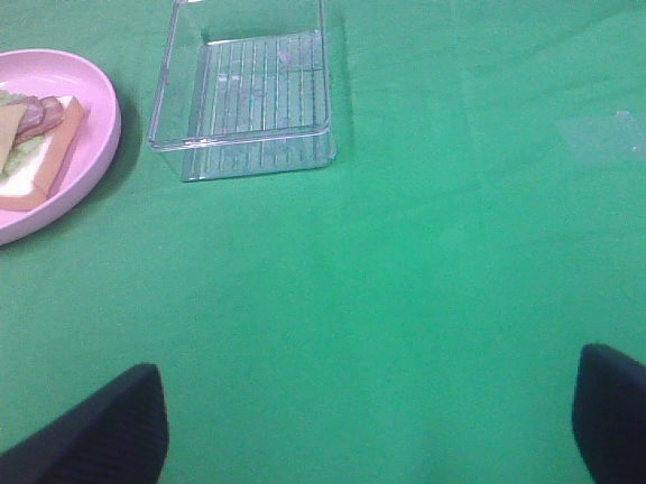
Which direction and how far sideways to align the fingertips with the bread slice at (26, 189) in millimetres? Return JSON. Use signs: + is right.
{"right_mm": -238}
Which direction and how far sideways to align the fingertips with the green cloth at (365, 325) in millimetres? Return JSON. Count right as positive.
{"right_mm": 8}
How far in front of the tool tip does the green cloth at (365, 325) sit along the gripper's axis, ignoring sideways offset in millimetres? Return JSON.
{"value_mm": 217}
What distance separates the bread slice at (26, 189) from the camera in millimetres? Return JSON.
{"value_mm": 416}
